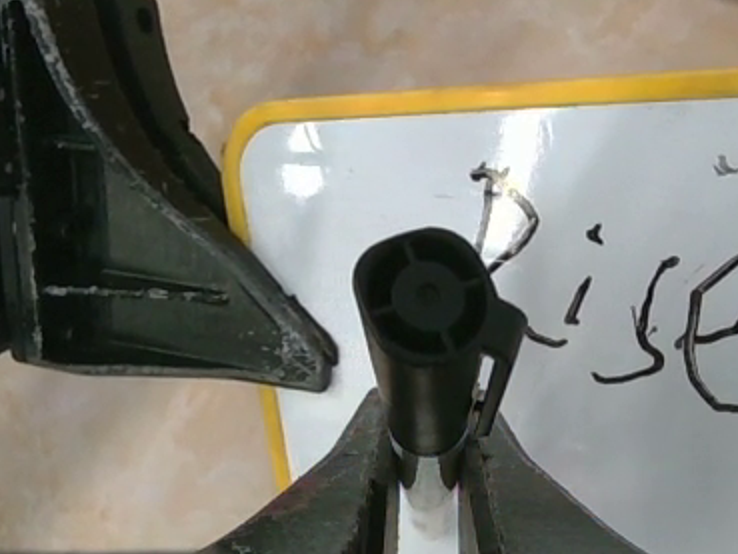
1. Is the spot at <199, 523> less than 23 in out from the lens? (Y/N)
Y.
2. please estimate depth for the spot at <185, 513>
~14.1 in.
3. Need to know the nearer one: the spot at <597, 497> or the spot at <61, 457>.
The spot at <597, 497>.
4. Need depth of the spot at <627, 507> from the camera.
~7.2 in.
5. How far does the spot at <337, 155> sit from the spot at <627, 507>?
~4.4 in.
